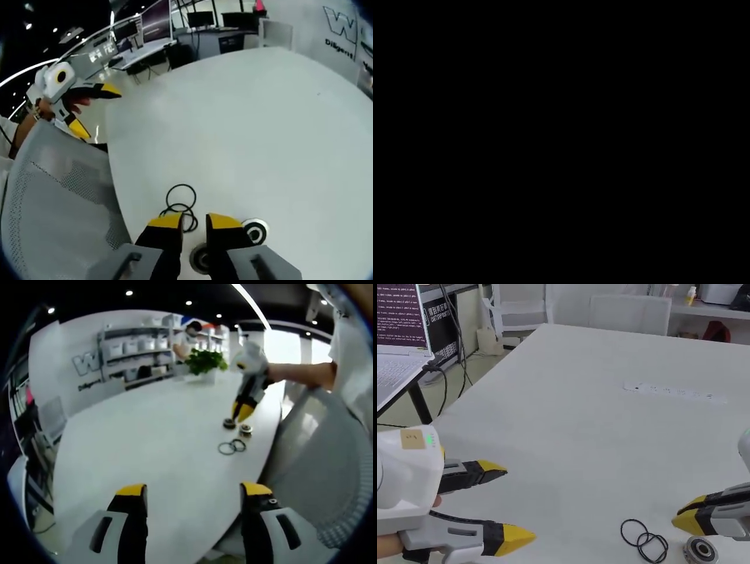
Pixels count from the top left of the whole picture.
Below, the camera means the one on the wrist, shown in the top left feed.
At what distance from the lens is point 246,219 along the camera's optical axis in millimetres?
144

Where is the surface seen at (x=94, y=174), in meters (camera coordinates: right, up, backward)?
(-0.185, -0.066, -0.228)

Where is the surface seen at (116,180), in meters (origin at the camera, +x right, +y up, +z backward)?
(-0.133, -0.074, -0.230)

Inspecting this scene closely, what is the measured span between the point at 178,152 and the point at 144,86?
357mm

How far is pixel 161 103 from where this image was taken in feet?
1.191

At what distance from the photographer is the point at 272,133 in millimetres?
222

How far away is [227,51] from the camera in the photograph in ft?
5.838

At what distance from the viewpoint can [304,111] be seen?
0.240 metres

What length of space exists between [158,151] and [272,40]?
1849 mm

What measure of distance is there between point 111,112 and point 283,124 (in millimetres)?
490

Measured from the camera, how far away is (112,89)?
0.244 meters

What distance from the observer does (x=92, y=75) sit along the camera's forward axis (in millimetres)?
4104

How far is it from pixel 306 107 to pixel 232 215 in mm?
320

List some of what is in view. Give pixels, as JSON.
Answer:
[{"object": "grey mesh chair", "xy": [56, 195]}]

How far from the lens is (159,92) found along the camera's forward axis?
41.6cm

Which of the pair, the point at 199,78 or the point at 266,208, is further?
the point at 199,78

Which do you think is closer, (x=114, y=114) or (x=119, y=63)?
(x=114, y=114)

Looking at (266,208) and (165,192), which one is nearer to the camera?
(266,208)
